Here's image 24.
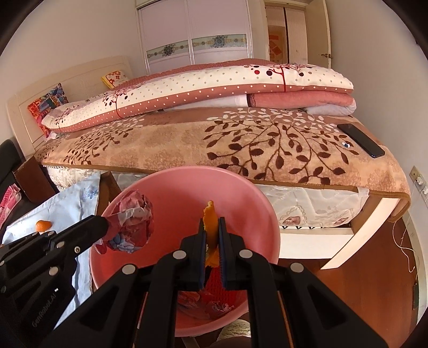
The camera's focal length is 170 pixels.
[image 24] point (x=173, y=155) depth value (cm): 34
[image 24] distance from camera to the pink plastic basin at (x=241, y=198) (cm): 22
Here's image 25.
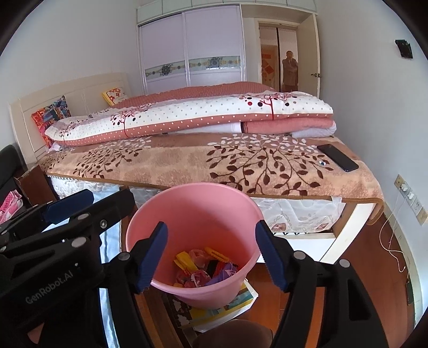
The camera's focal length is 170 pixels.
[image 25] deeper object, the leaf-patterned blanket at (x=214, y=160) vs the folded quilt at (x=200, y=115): folded quilt
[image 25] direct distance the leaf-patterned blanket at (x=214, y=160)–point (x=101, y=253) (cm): 36
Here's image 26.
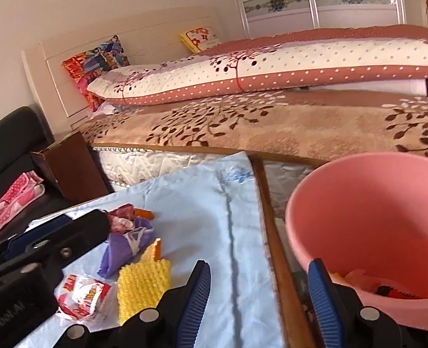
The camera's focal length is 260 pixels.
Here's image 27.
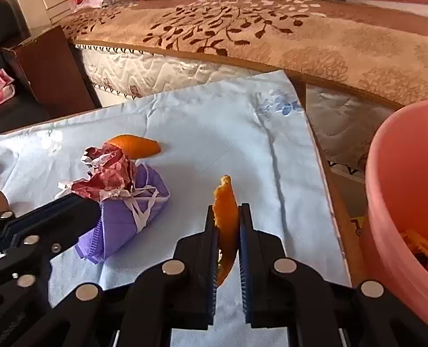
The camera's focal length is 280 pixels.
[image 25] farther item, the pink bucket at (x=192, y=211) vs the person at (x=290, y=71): person
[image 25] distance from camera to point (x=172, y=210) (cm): 34
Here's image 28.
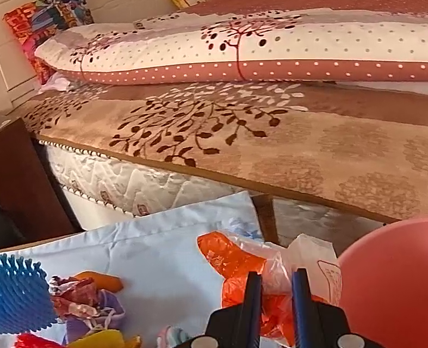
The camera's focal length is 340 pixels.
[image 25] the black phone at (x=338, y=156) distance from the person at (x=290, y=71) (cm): 321
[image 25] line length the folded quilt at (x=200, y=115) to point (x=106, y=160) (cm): 40
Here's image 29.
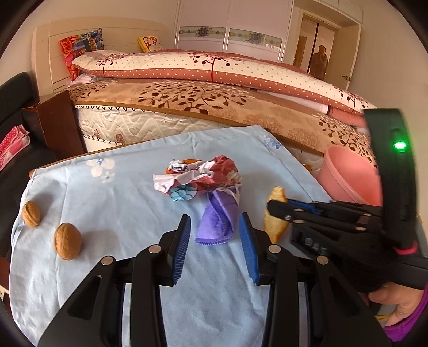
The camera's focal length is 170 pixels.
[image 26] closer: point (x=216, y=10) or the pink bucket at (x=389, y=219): pink bucket at (x=389, y=219)
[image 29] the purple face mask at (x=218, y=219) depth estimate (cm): 16
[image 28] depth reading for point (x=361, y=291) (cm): 26
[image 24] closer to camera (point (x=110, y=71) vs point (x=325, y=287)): point (x=325, y=287)
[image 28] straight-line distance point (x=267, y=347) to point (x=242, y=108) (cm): 44
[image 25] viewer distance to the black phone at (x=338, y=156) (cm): 40
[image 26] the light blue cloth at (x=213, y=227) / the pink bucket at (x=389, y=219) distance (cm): 25
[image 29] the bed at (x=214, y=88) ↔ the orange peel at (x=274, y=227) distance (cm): 53
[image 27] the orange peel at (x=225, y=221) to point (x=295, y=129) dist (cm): 18
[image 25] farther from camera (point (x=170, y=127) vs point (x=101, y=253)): point (x=170, y=127)
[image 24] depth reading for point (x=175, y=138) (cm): 38
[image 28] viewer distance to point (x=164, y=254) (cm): 35
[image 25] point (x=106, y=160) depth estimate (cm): 53
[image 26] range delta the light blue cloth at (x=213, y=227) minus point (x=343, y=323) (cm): 24
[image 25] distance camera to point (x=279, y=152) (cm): 45
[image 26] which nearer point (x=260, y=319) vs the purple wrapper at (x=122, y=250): point (x=260, y=319)
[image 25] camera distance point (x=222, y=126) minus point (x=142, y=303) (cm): 41
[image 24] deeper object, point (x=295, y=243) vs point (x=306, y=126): point (x=295, y=243)
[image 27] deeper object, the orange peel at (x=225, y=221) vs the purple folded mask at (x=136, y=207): purple folded mask
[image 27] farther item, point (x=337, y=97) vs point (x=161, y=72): point (x=161, y=72)
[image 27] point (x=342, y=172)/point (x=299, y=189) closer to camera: point (x=299, y=189)
